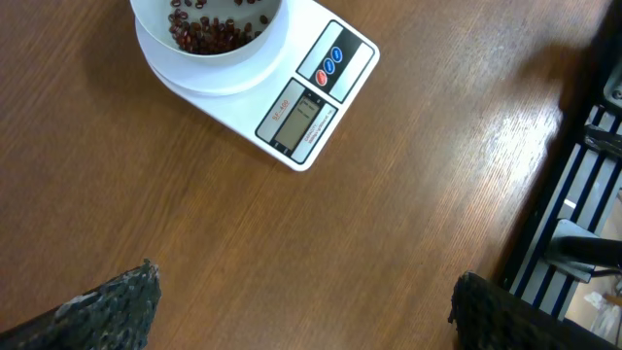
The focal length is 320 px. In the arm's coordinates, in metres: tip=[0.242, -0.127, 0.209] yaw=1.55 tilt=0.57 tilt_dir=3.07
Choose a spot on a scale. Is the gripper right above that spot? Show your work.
Scale: at (313, 97)
Where the gripper would land: (304, 235)
Offset right in the picture ≈ 0.008 m
Offset up in the picture ≈ 0.134 m
Picture right, in the arm's axes = (cos(yaw), sin(yaw)) = (cos(1.55), sin(1.55)) = (0.021, 1.000)
Picture up, in the arm's axes = (-sin(yaw), cos(yaw)) = (-1.000, 0.021)
Move = offset right × picture right + offset up × picture up = 0.008 × (0.021, 1.000) + 0.134 × (-1.000, 0.021) = (-0.134, 0.011) m
Goal = tip + move = (0.242, -0.127) + (-0.134, 0.011) = (0.108, -0.116) m
Distance to move = √((-0.134)² + 0.011²) = 0.134 m
Lined up (within 0.02 m)? 0.134 ≥ 0.02, so no
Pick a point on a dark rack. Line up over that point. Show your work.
Dark rack: at (583, 195)
Where the gripper would land: (304, 235)
Offset right in the picture ≈ 0.285 m
Offset up in the picture ≈ 0.040 m
Picture right, in the arm's axes = (cos(yaw), sin(yaw)) = (cos(1.55), sin(1.55)) = (0.021, 1.000)
Picture up, in the arm's axes = (-sin(yaw), cos(yaw)) = (-1.000, 0.021)
Move = offset right × picture right + offset up × picture up = 0.285 × (0.021, 1.000) + 0.040 × (-1.000, 0.021) = (-0.034, 0.286) m
Goal = tip + move = (0.242, -0.127) + (-0.034, 0.286) = (0.208, 0.159) m
Distance to move = √((-0.034)² + 0.286²) = 0.288 m
Lined up before moving (within 0.02 m)? 0.288 ≥ 0.02, so no
